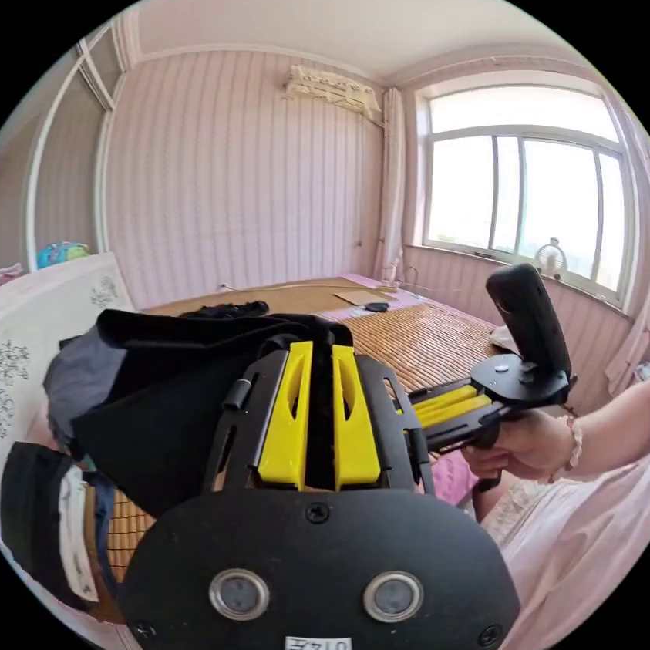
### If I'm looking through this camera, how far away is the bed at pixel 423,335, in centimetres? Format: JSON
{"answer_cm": 111.8}

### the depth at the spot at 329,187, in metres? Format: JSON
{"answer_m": 2.148}

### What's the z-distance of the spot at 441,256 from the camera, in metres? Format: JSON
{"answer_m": 2.070}

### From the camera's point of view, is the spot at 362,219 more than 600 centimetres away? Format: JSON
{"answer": false}

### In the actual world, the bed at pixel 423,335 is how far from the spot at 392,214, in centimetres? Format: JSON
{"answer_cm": 180.4}

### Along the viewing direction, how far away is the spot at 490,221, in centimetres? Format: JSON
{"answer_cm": 167.1}

